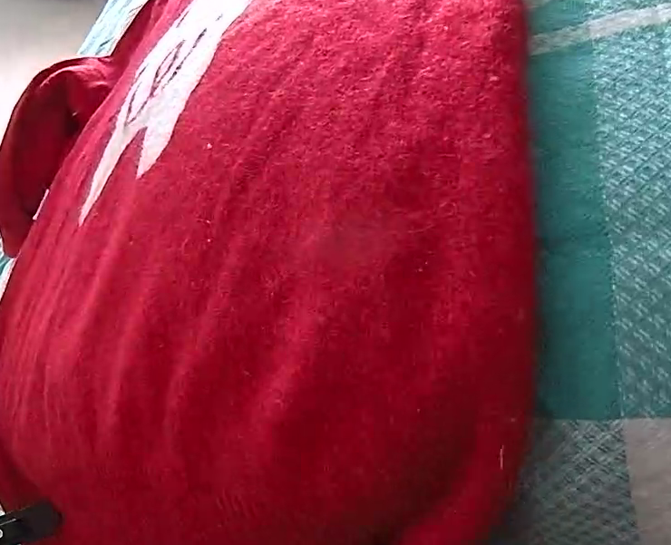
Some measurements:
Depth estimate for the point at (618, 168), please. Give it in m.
0.079

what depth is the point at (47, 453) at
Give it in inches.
8.5

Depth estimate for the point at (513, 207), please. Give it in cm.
8.4

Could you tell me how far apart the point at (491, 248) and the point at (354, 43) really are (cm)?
7.6

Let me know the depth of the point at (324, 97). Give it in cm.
13.2

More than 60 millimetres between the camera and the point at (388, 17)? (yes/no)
yes

